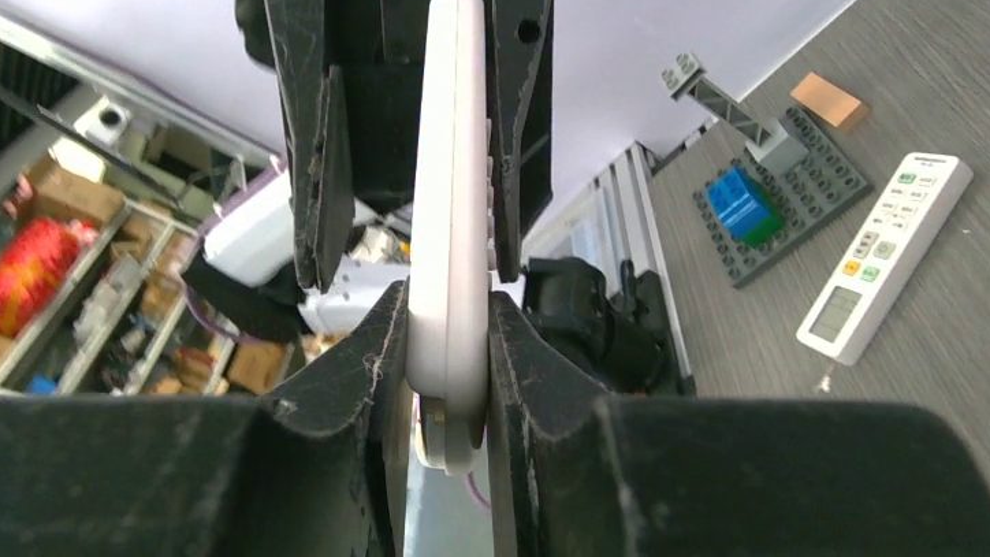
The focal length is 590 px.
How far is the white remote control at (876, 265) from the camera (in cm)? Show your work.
True size ≈ 14.8 cm
Edge pixels: (822, 352), (945, 156)
Size in the image = √((945 - 822)² + (352 - 156)²) = 231 px
Depth = focal length · true size / size in the image = 590 · 14.8 / 231 = 37.8 cm
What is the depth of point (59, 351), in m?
3.377
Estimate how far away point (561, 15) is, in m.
0.640
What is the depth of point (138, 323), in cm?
360.6
